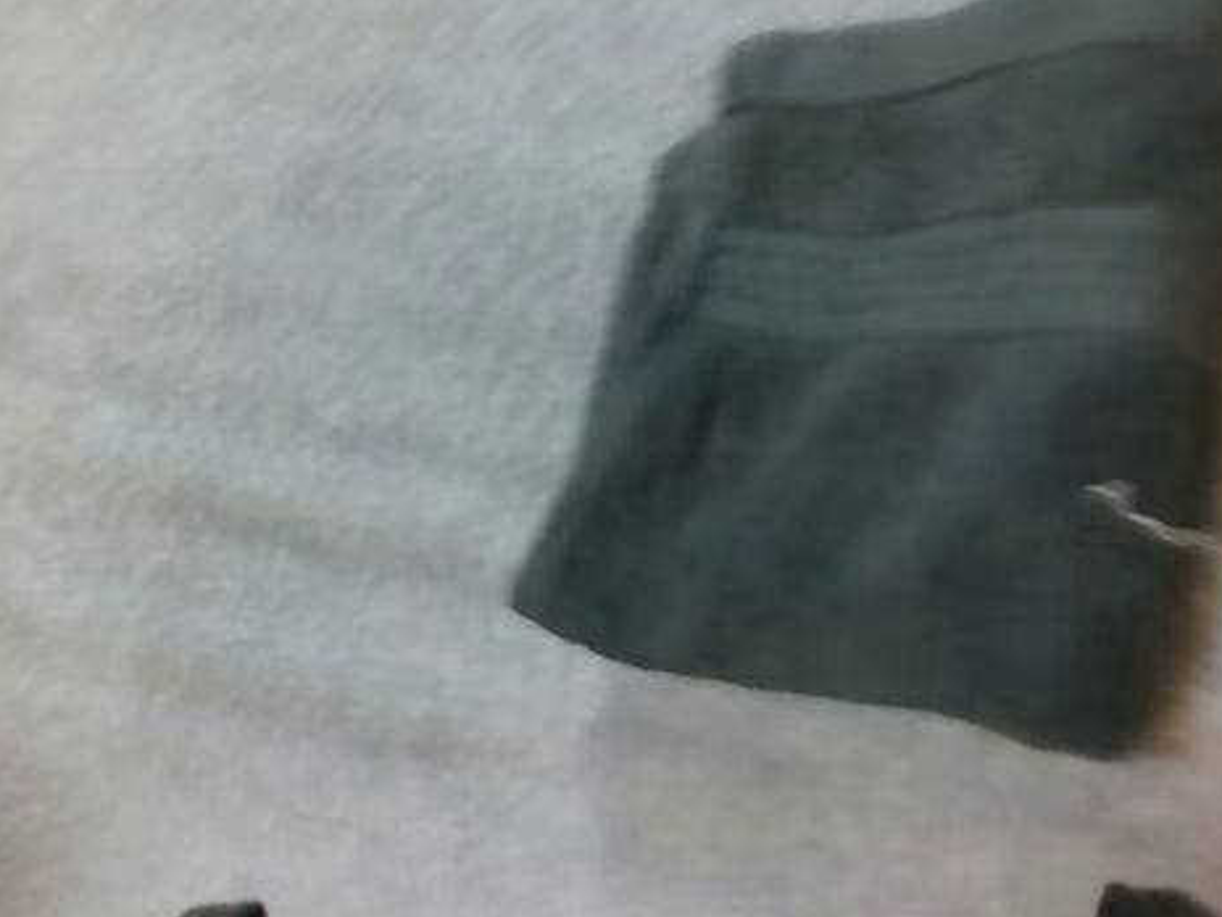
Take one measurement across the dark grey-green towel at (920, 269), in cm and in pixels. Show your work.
Actual span ≈ 16.6 cm
Edges: (837, 696), (972, 6)
Span in pixels = sqrt((972 - 837)^2 + (696 - 6)^2) = 703 px
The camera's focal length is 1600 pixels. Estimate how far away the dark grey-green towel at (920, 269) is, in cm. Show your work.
Distance = focal length * actual span / span in pixels = 1600 * 16.6 / 703 = 37.8 cm
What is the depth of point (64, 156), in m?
0.53
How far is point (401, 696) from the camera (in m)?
0.43
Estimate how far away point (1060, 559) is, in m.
0.35
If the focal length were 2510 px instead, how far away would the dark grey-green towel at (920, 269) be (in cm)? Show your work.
Distance = focal length * actual span / span in pixels = 2510 * 16.6 / 703 = 59.3 cm
